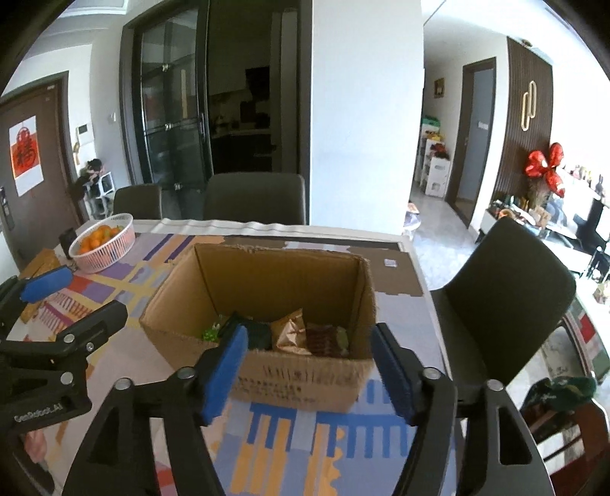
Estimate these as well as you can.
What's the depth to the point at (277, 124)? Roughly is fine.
139 centimeters
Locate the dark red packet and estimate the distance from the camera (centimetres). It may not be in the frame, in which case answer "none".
(324, 340), 34 centimeters
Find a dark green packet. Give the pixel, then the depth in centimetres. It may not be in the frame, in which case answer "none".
(256, 336), 33 centimeters
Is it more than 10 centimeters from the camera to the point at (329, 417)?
Yes
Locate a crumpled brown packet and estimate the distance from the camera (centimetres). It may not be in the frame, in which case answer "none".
(292, 332), 28 centimeters
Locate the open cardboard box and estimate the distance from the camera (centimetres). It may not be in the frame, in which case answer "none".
(305, 377), 19 centimeters
